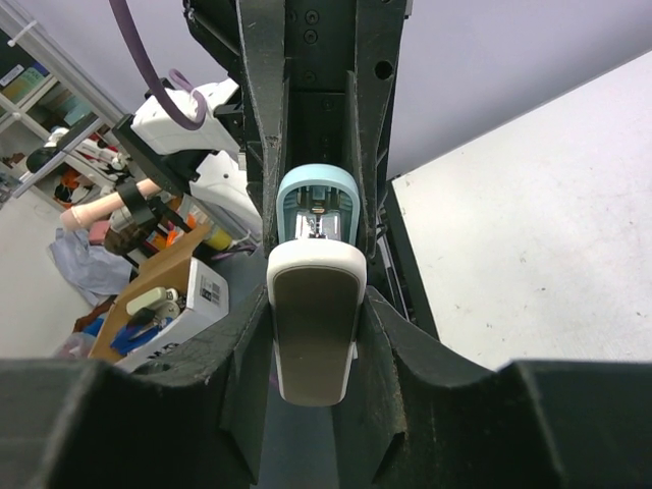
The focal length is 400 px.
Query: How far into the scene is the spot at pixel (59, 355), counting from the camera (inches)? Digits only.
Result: 86.2
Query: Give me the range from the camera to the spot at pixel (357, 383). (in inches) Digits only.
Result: 21.8
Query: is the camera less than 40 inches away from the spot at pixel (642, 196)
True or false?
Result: true
